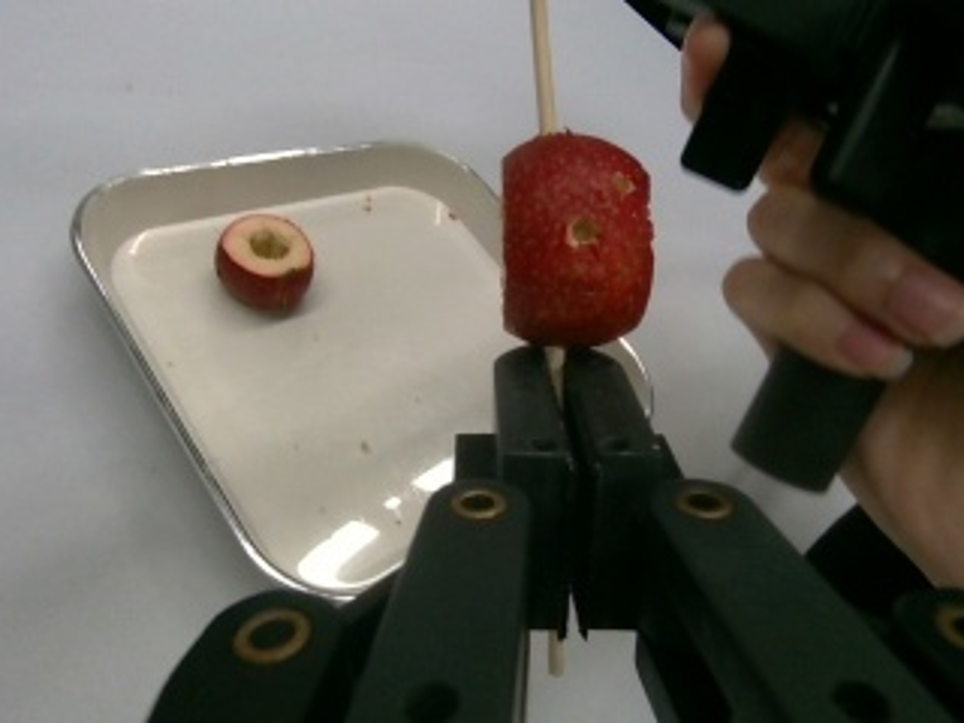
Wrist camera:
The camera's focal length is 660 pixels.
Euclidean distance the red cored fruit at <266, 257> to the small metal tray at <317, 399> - 50 millimeters
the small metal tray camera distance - 195 millimeters
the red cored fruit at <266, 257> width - 28 millimeters
